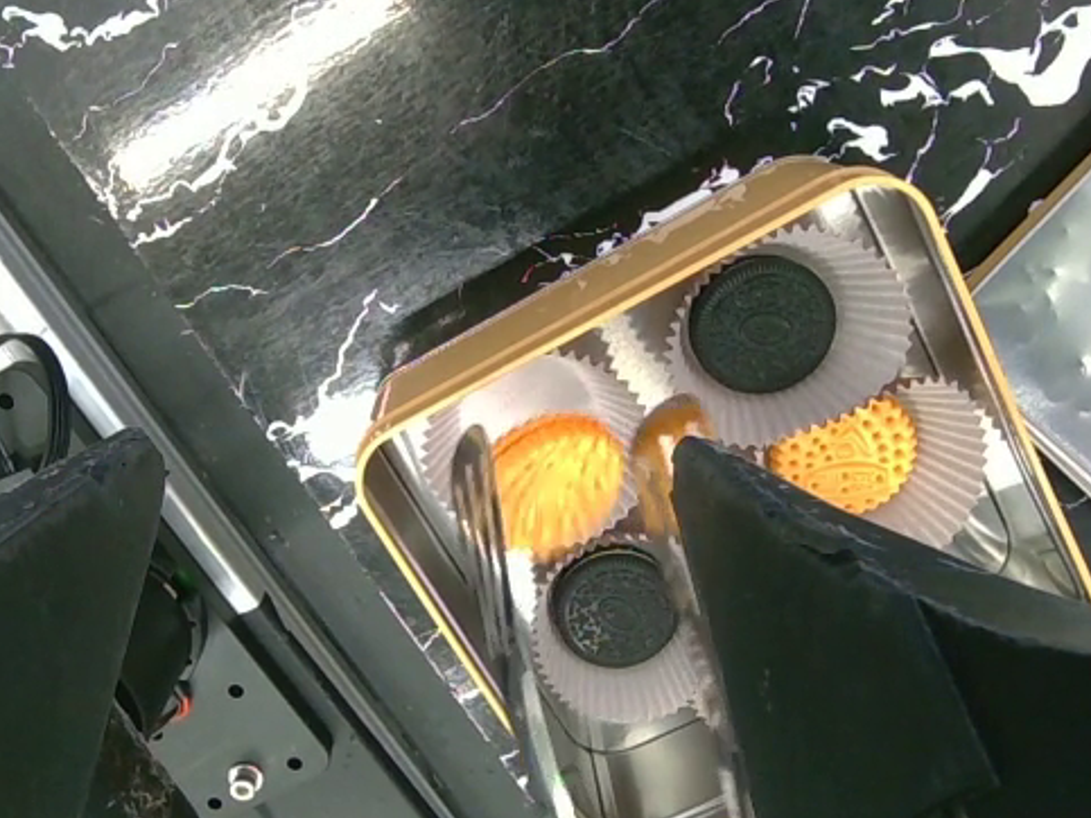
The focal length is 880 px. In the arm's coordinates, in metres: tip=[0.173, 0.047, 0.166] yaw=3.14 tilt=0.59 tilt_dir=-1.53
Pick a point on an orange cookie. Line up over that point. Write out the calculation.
Orange cookie: at (561, 462)
Spot straight below the gripper: (438, 277)
Gap right in the picture ≈ 0.040 m
Gap up in the picture ≈ -0.052 m
Picture right, in the arm's axes = (cos(yaw), sin(yaw)) = (cos(3.14), sin(3.14)) = (-1.000, 0.002)
Picture up, in the arm's axes = (-sin(yaw), cos(yaw)) = (-0.002, -1.000)
Move = gap right × picture right + gap up × picture up = 0.040 × (-1.000, 0.002) + (-0.052) × (-0.002, -1.000) = (-0.040, 0.052) m
Goal = tip + move = (0.173, 0.047) + (-0.040, 0.052) = (0.133, 0.099) m
Length of the move = √((-0.040)² + 0.052²) = 0.066 m
Lined up before the move (within 0.02 m)? 0.066 ≥ 0.02, so no
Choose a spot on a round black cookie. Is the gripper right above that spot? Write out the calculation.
Round black cookie: at (762, 319)
Spot straight below the gripper: (438, 277)
Gap right in the picture ≈ 0.105 m
Gap up in the picture ≈ -0.008 m
Picture right, in the arm's axes = (cos(yaw), sin(yaw)) = (cos(3.14), sin(3.14)) = (-1.000, 0.002)
Picture up, in the arm's axes = (-sin(yaw), cos(yaw)) = (-0.002, -1.000)
Move = gap right × picture right + gap up × picture up = 0.105 × (-1.000, 0.002) + (-0.008) × (-0.002, -1.000) = (-0.105, 0.008) m
Goal = tip + move = (0.173, 0.047) + (-0.105, 0.008) = (0.068, 0.055) m
Length of the move = √((-0.105)² + 0.008²) = 0.105 m
Lined up (within 0.02 m)? 0.105 ≥ 0.02, so no
